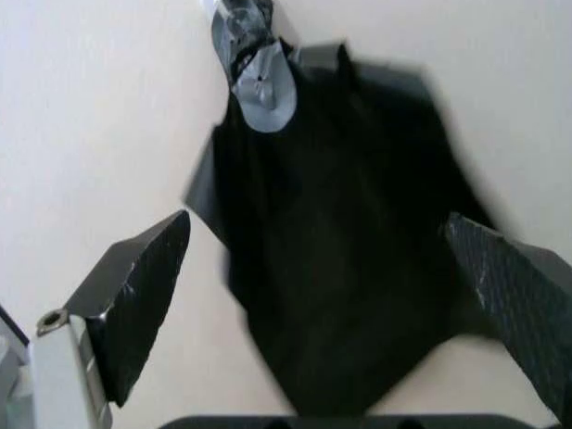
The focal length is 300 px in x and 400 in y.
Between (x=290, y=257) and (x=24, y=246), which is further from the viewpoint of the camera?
(x=24, y=246)

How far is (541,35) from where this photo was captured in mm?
285

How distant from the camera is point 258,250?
359 mm

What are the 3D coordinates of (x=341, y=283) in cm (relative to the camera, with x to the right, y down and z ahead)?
(6.6, 6.1, 35.9)

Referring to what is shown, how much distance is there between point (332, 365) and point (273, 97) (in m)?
0.255

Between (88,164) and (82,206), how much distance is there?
5.6 centimetres

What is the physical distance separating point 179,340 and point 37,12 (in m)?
0.392

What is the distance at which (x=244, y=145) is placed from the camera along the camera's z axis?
332 millimetres

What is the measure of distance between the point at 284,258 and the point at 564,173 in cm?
30.5

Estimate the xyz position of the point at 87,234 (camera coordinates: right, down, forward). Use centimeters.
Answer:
(-31.2, 2.4, 46.9)

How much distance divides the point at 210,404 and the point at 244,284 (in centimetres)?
25.1

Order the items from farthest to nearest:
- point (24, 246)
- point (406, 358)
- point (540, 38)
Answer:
point (24, 246) → point (406, 358) → point (540, 38)

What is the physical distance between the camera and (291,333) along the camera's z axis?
37.4cm

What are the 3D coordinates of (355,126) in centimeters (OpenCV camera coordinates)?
(6.8, -6.5, 29.6)

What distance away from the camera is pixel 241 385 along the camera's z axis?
19.30 inches

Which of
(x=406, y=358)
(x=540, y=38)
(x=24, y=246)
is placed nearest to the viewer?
(x=540, y=38)

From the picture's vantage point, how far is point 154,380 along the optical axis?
20.67 inches

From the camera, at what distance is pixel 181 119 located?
38.6cm

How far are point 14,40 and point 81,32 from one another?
0.105 meters

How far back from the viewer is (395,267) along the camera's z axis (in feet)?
1.132

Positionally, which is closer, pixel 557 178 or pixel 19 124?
pixel 557 178

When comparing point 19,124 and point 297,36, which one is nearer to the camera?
point 297,36

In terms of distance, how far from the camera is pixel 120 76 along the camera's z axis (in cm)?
38.5
